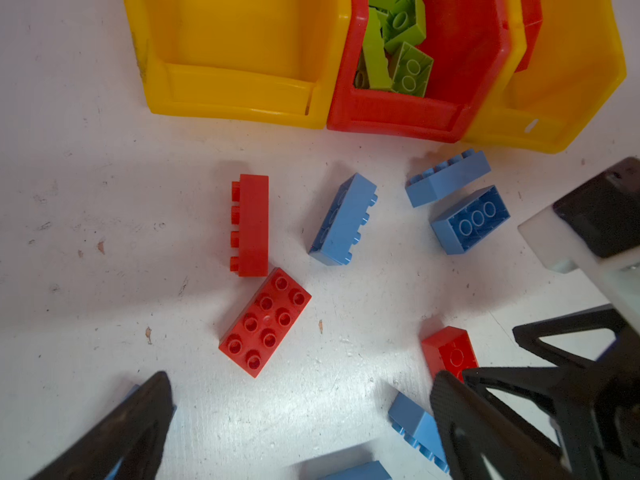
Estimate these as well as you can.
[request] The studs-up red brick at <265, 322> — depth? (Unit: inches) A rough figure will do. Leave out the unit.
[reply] 7
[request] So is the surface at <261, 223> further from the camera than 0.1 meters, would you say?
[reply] yep
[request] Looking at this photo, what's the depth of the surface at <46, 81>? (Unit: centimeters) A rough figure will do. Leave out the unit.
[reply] 17
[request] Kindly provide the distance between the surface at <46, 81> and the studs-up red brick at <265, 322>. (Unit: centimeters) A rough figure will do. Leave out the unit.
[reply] 22
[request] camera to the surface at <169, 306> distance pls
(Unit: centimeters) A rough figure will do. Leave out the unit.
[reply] 18
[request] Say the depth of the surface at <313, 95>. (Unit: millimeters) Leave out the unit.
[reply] 183
